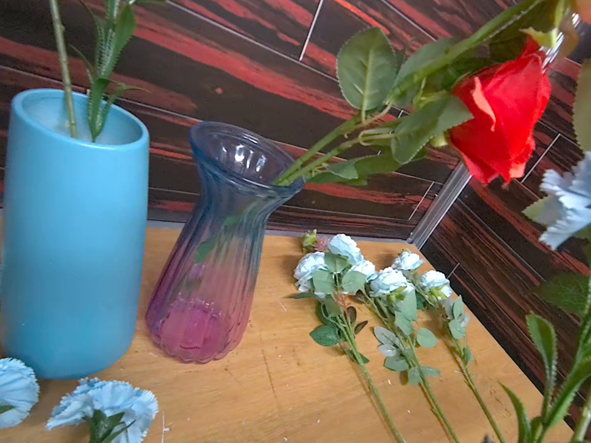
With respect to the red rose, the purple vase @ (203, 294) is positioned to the left in the frame.
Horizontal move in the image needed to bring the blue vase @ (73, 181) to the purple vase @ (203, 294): right.
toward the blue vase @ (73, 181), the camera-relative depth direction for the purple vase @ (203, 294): closer
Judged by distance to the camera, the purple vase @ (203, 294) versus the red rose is farther.
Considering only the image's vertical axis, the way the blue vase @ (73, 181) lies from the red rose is down.
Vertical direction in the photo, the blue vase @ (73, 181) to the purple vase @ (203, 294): down.
